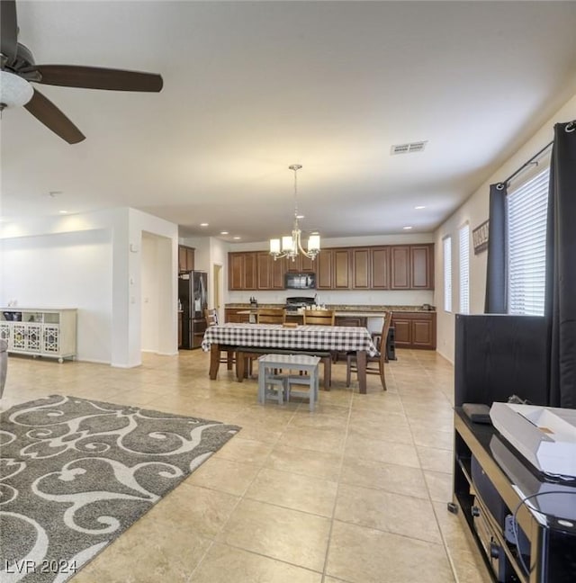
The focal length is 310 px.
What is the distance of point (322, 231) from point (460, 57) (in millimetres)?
5380

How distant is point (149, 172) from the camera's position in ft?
11.7

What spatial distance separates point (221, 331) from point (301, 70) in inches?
125

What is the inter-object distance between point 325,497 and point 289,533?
353 millimetres

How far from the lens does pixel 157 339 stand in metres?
6.49

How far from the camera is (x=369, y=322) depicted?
6.73 meters

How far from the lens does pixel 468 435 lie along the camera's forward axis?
1.54 m

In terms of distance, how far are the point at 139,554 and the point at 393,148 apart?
341 centimetres

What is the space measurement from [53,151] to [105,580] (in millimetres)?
3431

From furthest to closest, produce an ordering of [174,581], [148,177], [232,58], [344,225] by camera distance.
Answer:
[344,225], [148,177], [232,58], [174,581]

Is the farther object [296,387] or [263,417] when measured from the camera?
[296,387]

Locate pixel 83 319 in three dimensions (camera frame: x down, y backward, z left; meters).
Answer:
(0.51, -5.71, 3.71)

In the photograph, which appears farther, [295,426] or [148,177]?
[148,177]

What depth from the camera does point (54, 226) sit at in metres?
5.84

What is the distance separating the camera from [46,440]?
256 cm

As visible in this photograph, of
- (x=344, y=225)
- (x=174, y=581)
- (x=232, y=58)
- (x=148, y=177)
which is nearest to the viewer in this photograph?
(x=174, y=581)

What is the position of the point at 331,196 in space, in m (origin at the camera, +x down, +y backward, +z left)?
(-1.36, -4.51, -0.63)

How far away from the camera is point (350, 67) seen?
1858mm

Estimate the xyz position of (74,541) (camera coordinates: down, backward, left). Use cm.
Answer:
(121, -152, 103)

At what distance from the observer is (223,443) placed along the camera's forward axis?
99.6 inches

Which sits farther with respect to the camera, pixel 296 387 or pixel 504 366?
pixel 296 387

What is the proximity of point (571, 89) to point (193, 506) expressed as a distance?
353 cm

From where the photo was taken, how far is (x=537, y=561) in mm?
897
